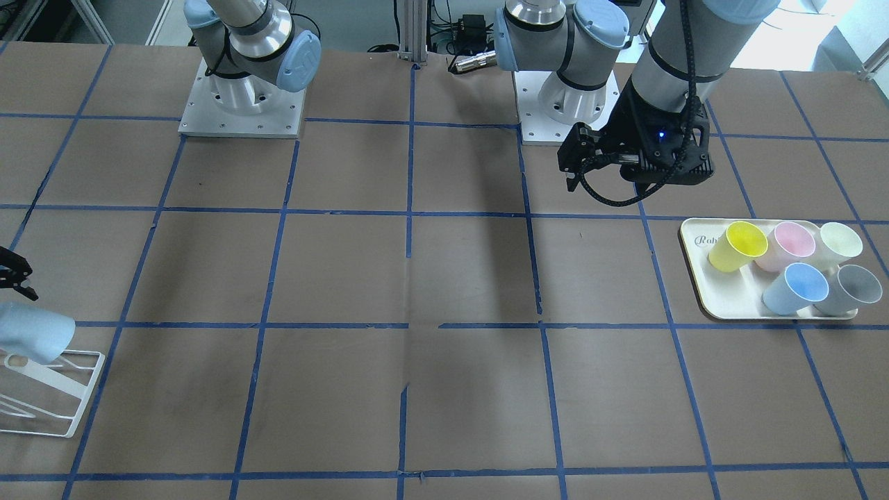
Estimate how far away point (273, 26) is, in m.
0.819
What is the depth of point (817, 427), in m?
0.798
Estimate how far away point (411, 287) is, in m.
0.893
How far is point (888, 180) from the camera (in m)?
1.080
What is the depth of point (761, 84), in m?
1.217
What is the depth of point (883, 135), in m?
1.149
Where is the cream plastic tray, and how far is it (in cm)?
(735, 294), 91.0 cm
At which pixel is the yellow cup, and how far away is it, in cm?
(742, 242), 92.2 cm
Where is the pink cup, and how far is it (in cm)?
(789, 242), 92.2 cm
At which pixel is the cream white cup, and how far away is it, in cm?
(835, 243), 92.2 cm
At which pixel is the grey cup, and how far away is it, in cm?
(849, 286), 87.6 cm
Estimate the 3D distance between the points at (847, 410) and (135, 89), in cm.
154.8
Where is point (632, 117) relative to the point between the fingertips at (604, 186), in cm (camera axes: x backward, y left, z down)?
13.9, 1.7, -5.1
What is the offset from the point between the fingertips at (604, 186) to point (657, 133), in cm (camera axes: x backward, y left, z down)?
15.0, -0.3, -3.2
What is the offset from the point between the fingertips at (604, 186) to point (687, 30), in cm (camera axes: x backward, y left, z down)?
23.4, 0.8, -9.6
